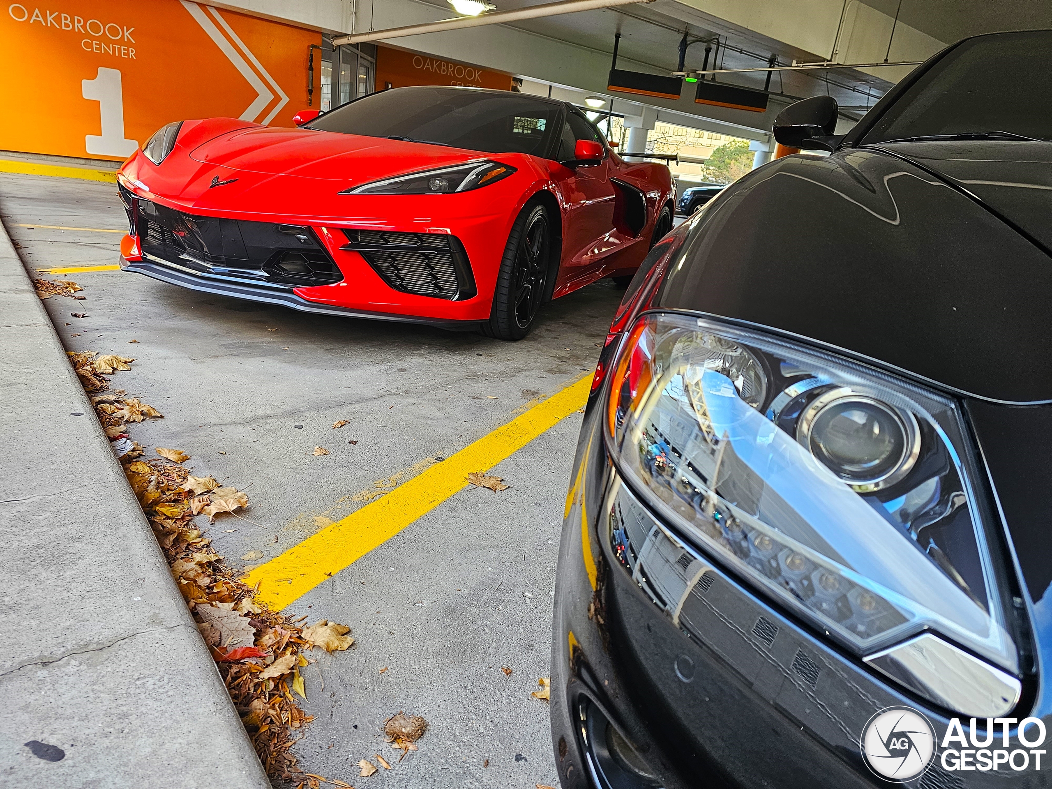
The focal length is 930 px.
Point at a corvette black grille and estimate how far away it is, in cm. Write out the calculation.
Position in the image: (233, 245)
Edge pixels: (132, 222), (342, 273)
Size in pixels = √((342 − 132)² + (273 − 222)²) = 216 px
True size ≈ 105.3 cm
Depth = focal length × true size ÷ size in pixels = 930 × 105.3 ÷ 216 = 453.4 cm
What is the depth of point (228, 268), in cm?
460.0
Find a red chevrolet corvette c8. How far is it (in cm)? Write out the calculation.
Position in the image: (395, 208)
Edge pixels: (126, 208), (669, 208)
Size in pixels = 669 − 126 = 543 px
True size ≈ 274.6 cm
Depth = focal length × true size ÷ size in pixels = 930 × 274.6 ÷ 543 = 470.3 cm
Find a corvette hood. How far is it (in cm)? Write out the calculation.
Position in the image: (322, 154)
Edge pixels: (192, 151), (482, 158)
Size in pixels = √((482 − 192)² + (158 − 151)²) = 290 px
True size ≈ 148.2 cm
Depth = focal length × true size ÷ size in pixels = 930 × 148.2 ÷ 290 = 475.3 cm
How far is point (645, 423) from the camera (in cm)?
196.2
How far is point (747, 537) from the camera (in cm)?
183.4
